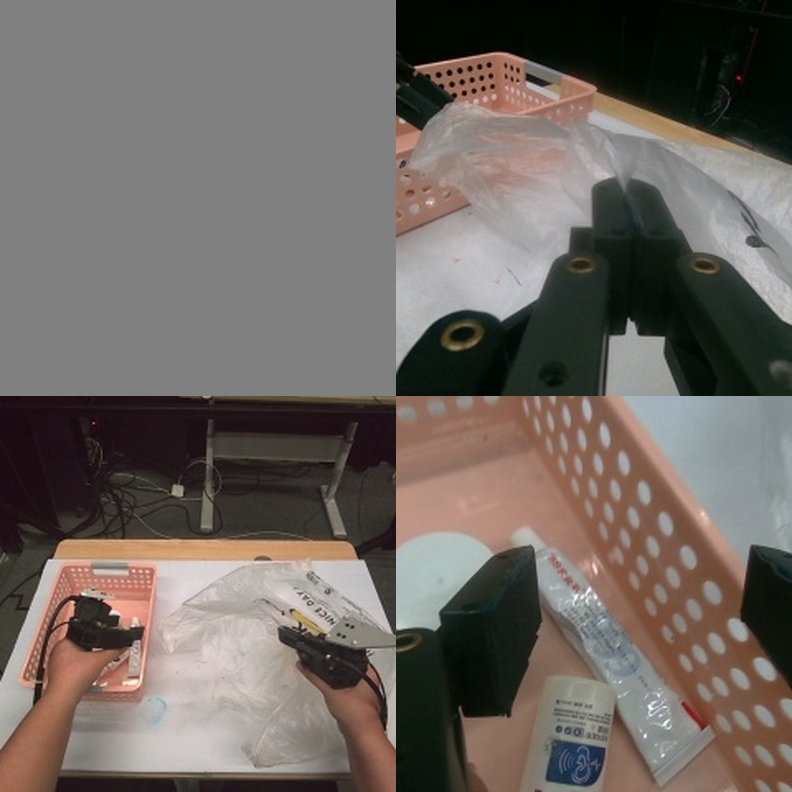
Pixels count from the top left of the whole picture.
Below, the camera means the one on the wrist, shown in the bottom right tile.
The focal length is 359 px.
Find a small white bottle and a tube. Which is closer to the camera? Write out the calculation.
Small white bottle: pixel (571, 743), depth ≈ 12.9 cm
Tube: pixel (613, 650), depth ≈ 16.0 cm
Depths: 12.9 < 16.0
Answer: small white bottle
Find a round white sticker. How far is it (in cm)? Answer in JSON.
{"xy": [429, 576], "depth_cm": 12.1}
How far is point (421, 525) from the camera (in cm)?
18.2
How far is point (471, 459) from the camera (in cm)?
20.1
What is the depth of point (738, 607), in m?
0.113
